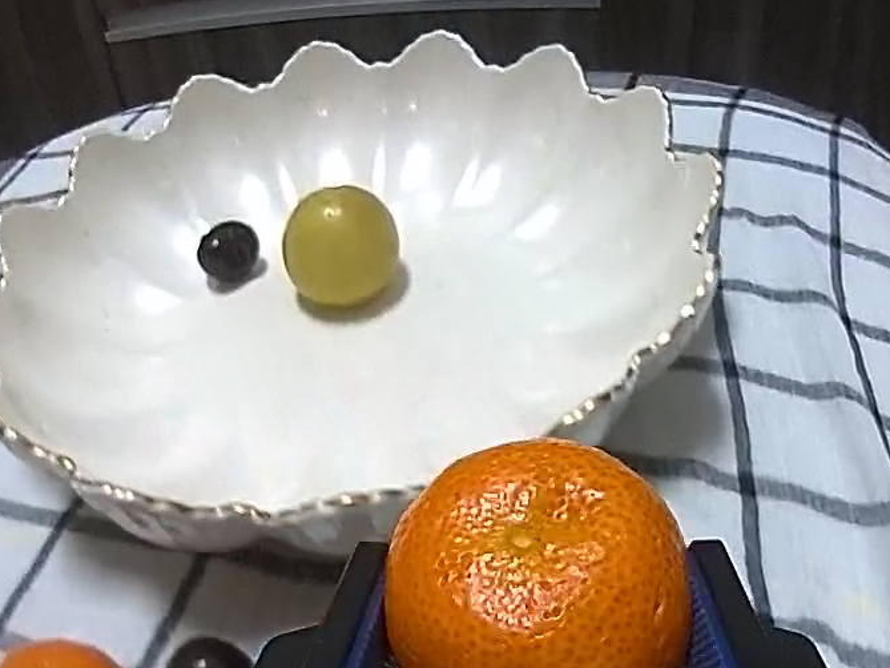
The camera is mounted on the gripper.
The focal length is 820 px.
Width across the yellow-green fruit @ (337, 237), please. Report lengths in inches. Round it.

Around 2in

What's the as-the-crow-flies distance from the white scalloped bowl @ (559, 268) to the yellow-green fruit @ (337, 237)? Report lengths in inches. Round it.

Around 4in

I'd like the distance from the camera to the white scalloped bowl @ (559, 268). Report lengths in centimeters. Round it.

Around 33cm

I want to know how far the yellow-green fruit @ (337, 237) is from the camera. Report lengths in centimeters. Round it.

Around 30cm

